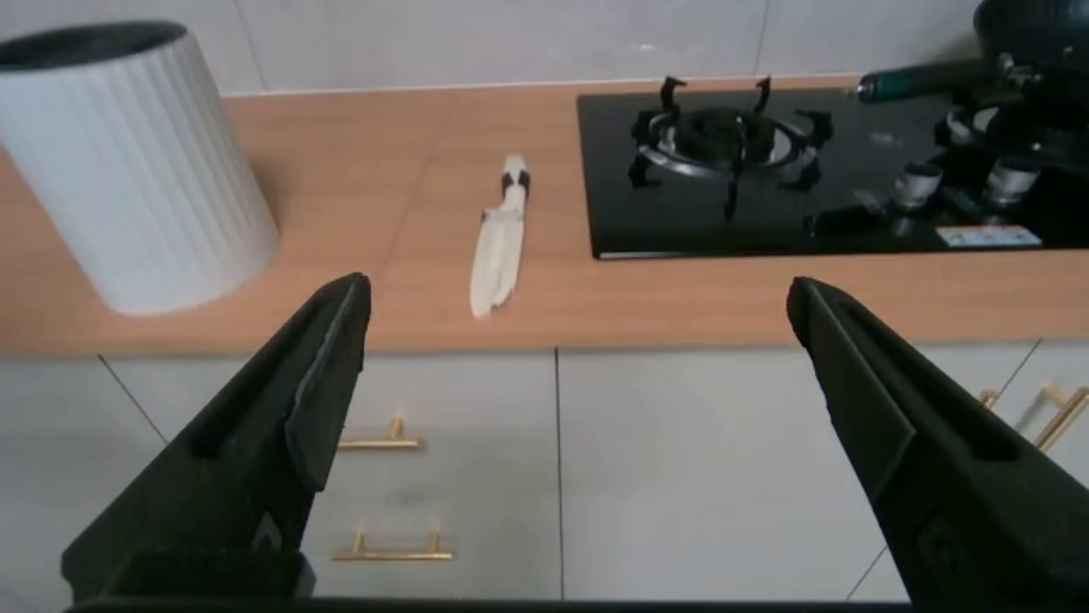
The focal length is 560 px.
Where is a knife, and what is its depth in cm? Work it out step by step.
Location: (499, 256)
Opposite edges: (481, 233), (523, 240)
Size in pixels = √((523 - 481)² + (240 - 233)²) = 43 px
Actual size ≈ 4.1 cm
Distance from the camera = focal length × actual size / size in pixels = 560 × 4.1 / 43 = 53.4 cm
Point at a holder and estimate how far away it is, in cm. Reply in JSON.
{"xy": [143, 162], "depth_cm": 40.8}
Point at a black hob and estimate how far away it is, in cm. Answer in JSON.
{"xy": [817, 145], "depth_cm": 67.2}
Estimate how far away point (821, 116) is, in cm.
72.8
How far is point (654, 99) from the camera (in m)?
0.791
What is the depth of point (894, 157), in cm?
64.7
